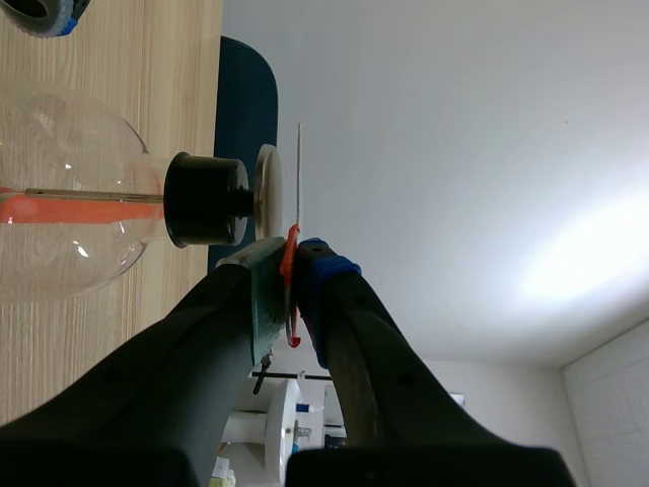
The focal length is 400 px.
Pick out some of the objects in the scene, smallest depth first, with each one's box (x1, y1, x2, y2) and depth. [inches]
- clear glass jar: [0, 81, 169, 301]; 5.6 in
- dark blue chair: [208, 37, 278, 272]; 23.5 in

